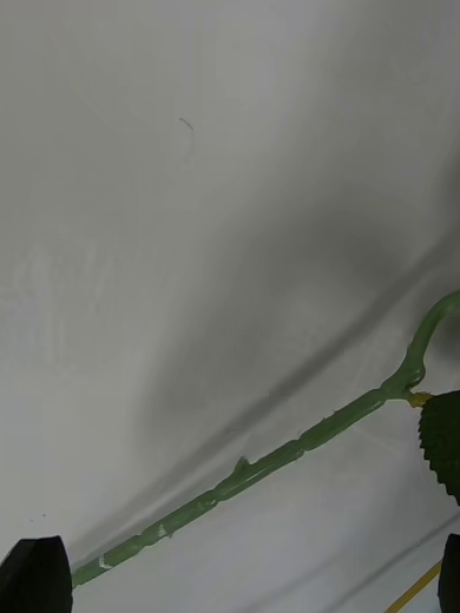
In terms of distance to the camera, between the surface at <59, 89> and the surface at <202, 325> the larger belongs to the surface at <202, 325>.
Looking through the camera, the surface at <57, 231> is about 124 mm away.
The range from the camera to the surface at <458, 594> is 89 mm.
The surface at <222, 468> lies at roughly 159 mm from the camera.
The z-distance from the camera to the surface at <85, 74> is 111 mm.
The camera's distance to the surface at <32, 6> comes out to 105 mm.
The distance of the surface at <32, 6> from the surface at <222, 468> is about 140 mm.
The straight-line distance between the surface at <57, 231> and the surface at <59, 89> is 34 mm.
